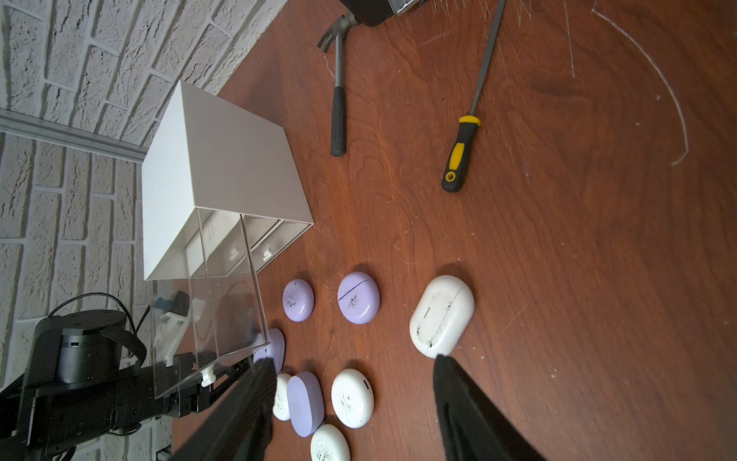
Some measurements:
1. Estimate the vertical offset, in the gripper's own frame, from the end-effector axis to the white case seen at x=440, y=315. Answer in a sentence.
In the tool frame, the vertical correction needed to align with the white case seen at x=440, y=315 is 6.3 cm down.
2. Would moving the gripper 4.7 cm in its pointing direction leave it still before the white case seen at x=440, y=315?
yes
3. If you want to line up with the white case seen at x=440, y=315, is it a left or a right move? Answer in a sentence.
The white case seen at x=440, y=315 is positioned to the gripper's right.
